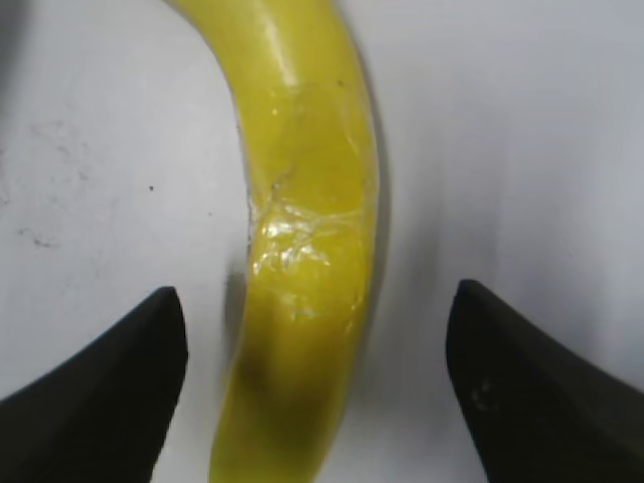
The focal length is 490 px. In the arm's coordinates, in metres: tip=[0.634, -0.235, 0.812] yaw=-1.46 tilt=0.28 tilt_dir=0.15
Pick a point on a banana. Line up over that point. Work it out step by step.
Banana: at (307, 251)
Going straight down, the gripper lands at: (319, 326)
Offset right in the image ≈ -0.003 m
Offset up in the image ≈ 0.020 m
Image right, in the arm's axes = (cos(yaw), sin(yaw)) = (cos(-1.46), sin(-1.46)) = (0.111, -0.994)
Image up, in the arm's axes = (-sin(yaw), cos(yaw)) = (0.994, 0.111)
Move = offset right × image right + offset up × image up = -0.003 × (0.111, -0.994) + 0.020 × (0.994, 0.111) = (0.020, 0.005) m
Goal = tip + move = (0.634, -0.235) + (0.020, 0.005) = (0.654, -0.230) m
Distance to move = √(0.020² + 0.005²) = 0.021 m
Lined up already (within 0.02 m)? 0.021 ≥ 0.02, so no
